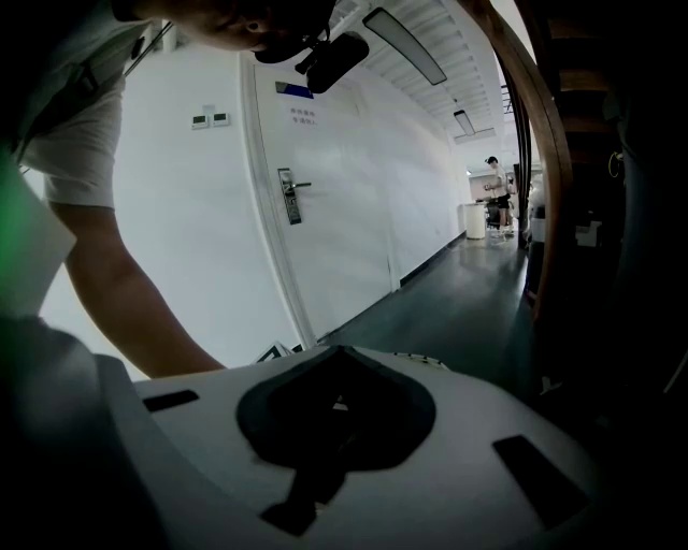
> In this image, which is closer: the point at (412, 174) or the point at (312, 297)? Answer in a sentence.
Out of the point at (412, 174) and the point at (312, 297), closest to the camera is the point at (312, 297).
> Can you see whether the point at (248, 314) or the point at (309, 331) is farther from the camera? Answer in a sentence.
Of the point at (248, 314) and the point at (309, 331), the more distant from the viewpoint is the point at (309, 331).
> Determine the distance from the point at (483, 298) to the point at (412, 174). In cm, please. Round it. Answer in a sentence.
The estimated distance from the point at (412, 174) to the point at (483, 298) is 151 centimetres.
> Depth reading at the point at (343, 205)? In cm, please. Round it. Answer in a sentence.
The point at (343, 205) appears at a camera distance of 109 centimetres.
